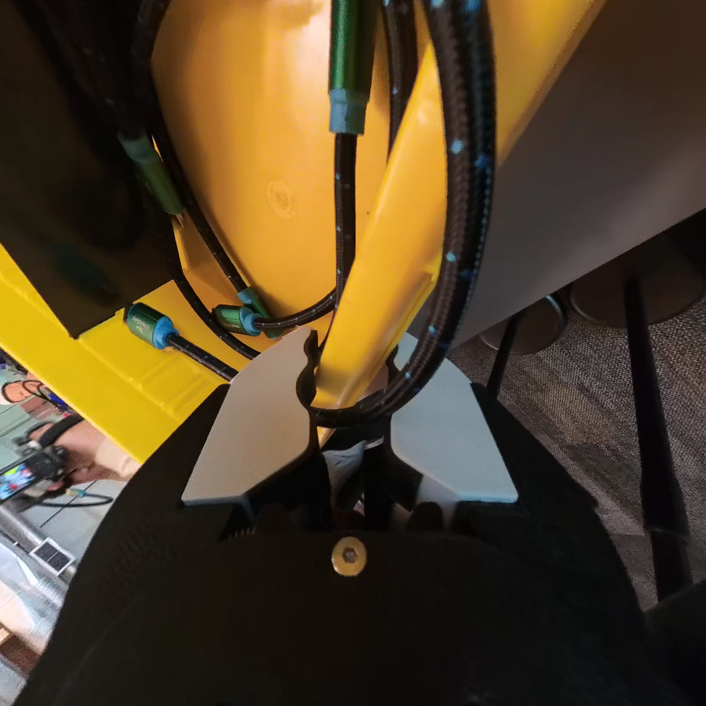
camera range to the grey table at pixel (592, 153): 7.3cm.
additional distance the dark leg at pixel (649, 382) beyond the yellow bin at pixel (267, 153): 30.9cm.
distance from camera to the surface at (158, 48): 11.9cm.
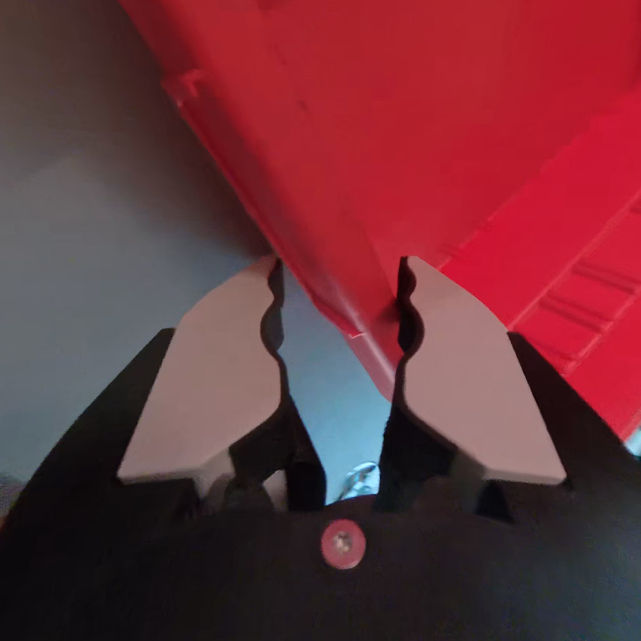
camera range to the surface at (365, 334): 11.7cm.
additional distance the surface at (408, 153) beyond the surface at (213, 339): 6.1cm.
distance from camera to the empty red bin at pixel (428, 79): 14.2cm.
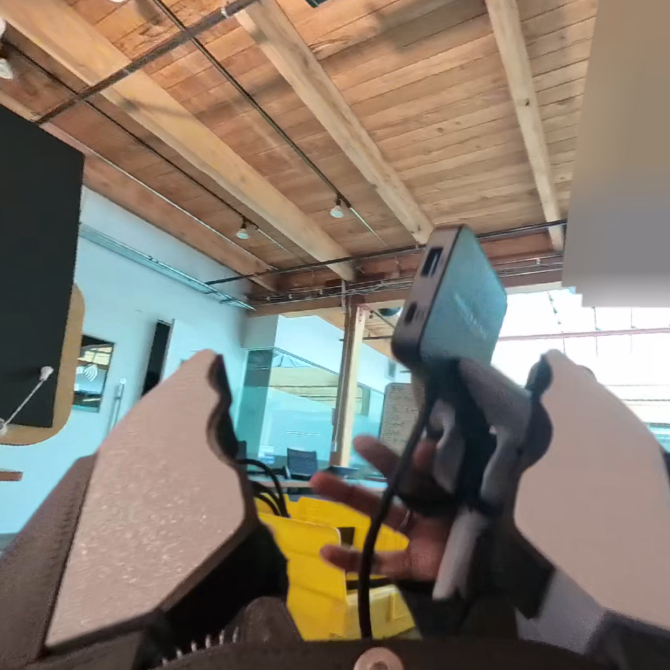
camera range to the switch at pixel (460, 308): 16.6cm.
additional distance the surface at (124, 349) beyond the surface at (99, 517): 504.8cm.
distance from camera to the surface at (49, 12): 299.7cm.
